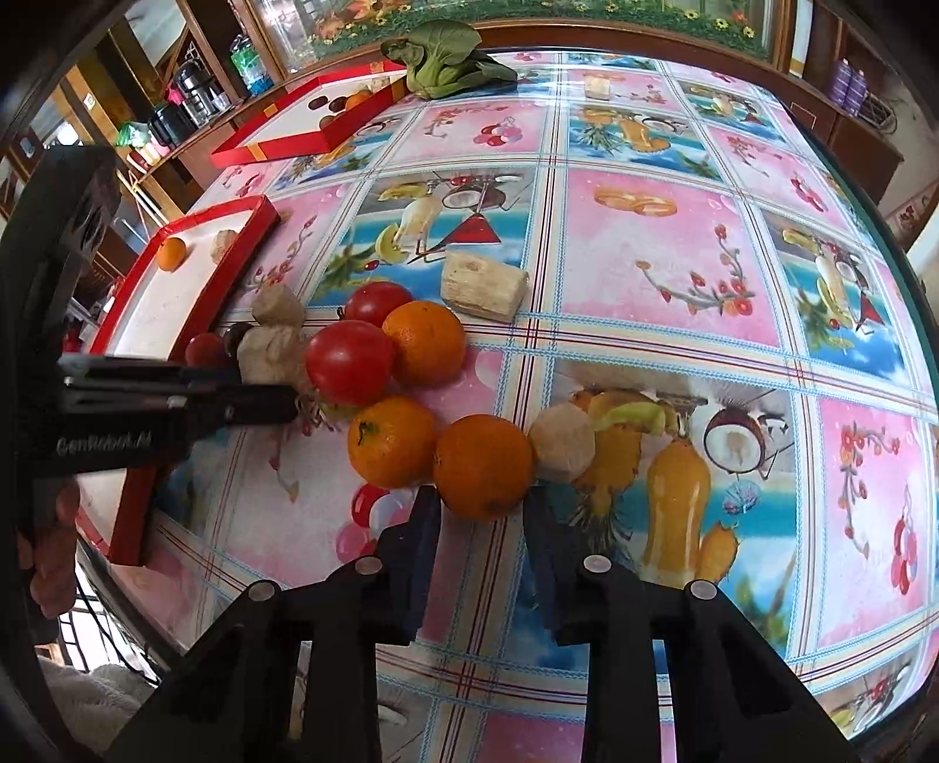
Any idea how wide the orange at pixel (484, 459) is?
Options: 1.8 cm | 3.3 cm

3.3 cm

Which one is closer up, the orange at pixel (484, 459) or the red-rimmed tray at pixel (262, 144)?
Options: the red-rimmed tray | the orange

the orange

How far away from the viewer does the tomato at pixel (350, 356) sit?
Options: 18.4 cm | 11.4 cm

11.4 cm

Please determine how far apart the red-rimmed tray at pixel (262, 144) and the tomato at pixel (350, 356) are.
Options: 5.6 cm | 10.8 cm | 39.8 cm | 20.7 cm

39.8 cm

